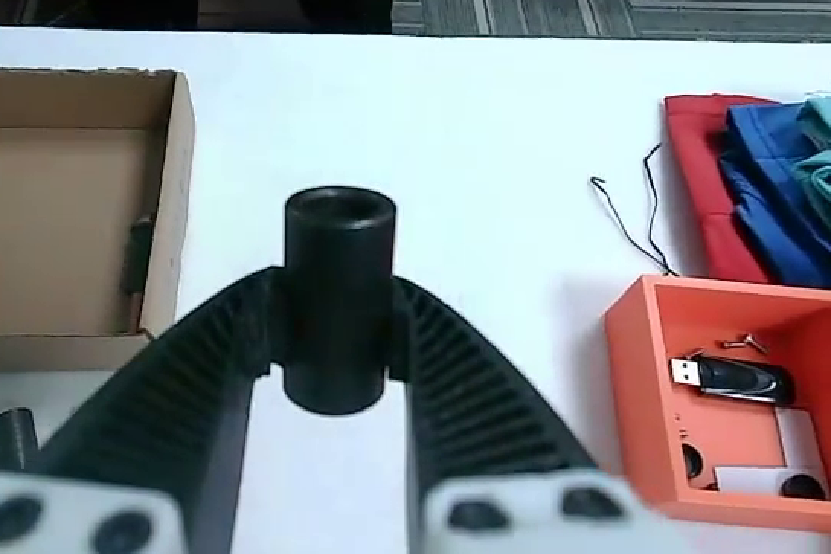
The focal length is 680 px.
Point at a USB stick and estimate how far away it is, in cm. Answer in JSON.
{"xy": [728, 374], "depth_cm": 33.5}
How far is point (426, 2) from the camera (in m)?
1.381
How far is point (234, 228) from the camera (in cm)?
38.4
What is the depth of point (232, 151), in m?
0.409
